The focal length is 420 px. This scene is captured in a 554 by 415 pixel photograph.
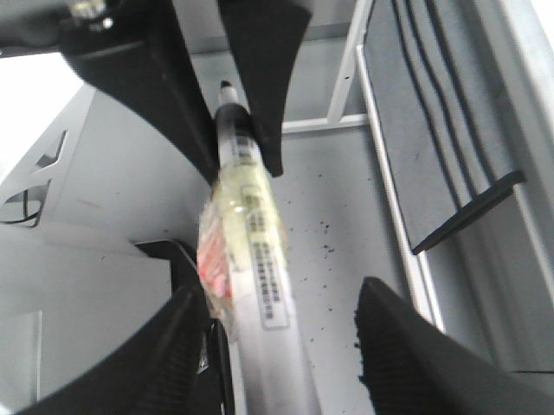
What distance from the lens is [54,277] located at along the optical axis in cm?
52.7

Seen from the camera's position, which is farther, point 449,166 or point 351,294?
point 351,294

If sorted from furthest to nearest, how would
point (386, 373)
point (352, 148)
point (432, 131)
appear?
1. point (352, 148)
2. point (432, 131)
3. point (386, 373)

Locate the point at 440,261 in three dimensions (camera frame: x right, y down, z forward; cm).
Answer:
(39.8, 15.8, 106.3)

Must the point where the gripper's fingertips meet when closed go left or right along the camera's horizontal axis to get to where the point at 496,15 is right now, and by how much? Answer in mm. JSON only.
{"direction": "right", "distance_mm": 173}

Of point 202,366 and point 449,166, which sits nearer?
point 449,166

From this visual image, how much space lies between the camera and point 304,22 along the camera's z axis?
4.01 inches

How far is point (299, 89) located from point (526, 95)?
38.50 inches

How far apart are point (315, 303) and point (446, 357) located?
0.99 metres

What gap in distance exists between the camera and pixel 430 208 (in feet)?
1.84

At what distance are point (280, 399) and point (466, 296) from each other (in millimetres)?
1069

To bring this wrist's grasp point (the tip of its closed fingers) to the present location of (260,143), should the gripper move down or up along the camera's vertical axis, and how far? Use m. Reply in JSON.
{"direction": "up", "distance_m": 0.050}

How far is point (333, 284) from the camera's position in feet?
3.47

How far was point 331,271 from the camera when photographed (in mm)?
1070

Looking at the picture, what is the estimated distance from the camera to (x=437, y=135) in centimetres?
51.4

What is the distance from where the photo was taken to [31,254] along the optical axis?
49.5cm

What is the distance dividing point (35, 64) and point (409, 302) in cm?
92.6

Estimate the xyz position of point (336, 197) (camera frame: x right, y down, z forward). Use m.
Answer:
(0.150, -0.002, 1.141)

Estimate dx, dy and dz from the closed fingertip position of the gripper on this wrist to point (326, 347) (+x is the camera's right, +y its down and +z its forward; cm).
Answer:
(10.9, 32.0, 89.0)

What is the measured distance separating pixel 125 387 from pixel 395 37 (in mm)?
630

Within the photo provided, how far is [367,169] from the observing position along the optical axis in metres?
1.17

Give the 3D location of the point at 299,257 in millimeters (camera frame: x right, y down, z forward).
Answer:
(47, 151, 1083)

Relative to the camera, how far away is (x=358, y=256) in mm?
1084

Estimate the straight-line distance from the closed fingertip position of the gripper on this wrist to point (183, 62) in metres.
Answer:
0.08

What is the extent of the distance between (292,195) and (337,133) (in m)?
0.23

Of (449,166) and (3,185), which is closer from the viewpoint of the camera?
(3,185)

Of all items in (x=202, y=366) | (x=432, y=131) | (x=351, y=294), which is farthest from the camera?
(x=351, y=294)
